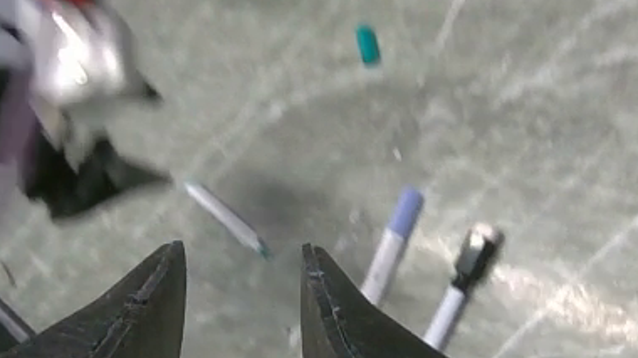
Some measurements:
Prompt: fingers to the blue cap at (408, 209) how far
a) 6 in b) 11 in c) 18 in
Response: b) 11 in

